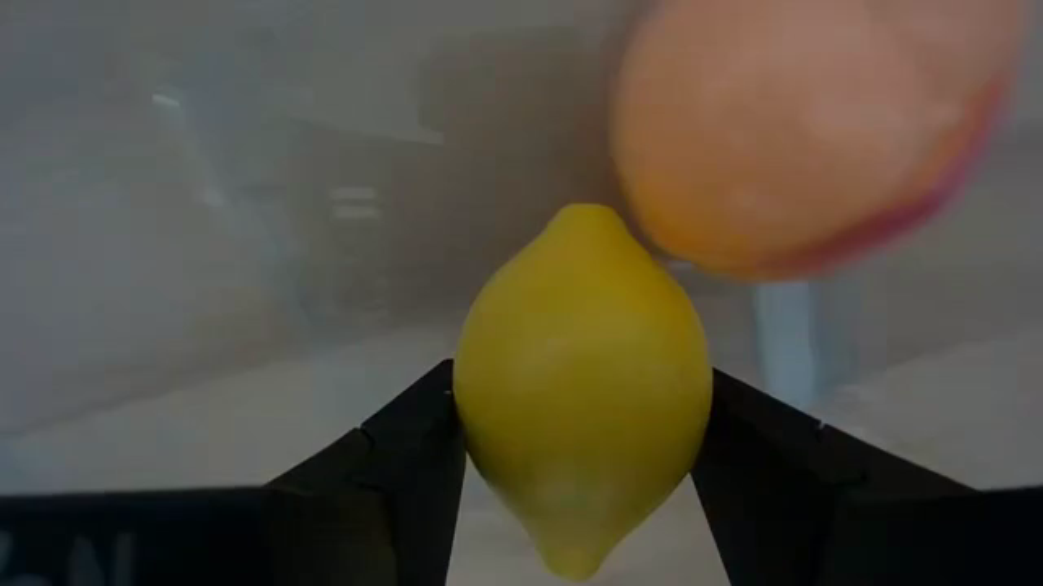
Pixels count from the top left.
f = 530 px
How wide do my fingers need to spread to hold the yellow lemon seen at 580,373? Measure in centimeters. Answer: 4.4 cm
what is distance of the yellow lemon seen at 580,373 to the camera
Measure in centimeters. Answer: 7.6 cm
